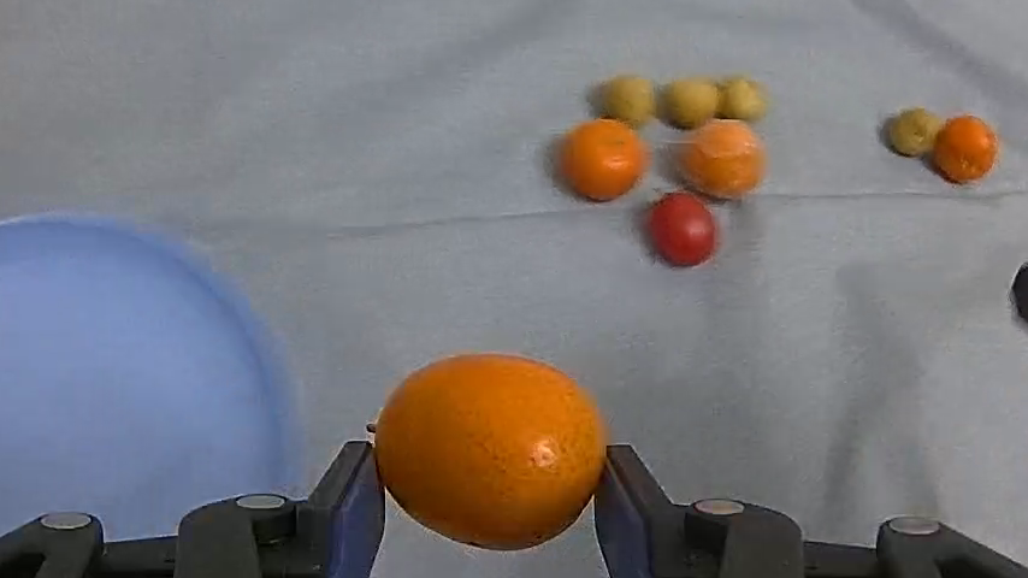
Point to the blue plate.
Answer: <37, 394>
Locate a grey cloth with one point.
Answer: <158, 94>
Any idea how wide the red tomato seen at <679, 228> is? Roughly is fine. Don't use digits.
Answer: Thirty-four millimetres.
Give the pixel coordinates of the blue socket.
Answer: Not in this picture.
